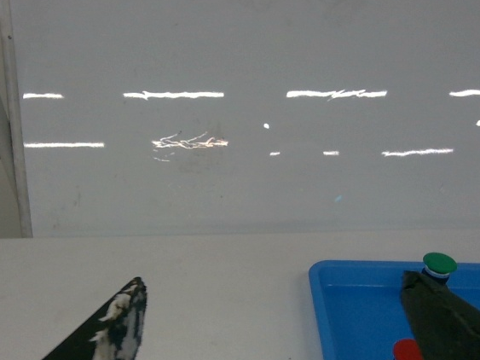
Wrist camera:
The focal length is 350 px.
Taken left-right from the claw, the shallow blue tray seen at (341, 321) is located 11.3 centimeters right.
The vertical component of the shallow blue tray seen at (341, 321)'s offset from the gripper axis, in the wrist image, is 27.5 centimeters down.
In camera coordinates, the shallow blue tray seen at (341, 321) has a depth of 44.1 centimeters.
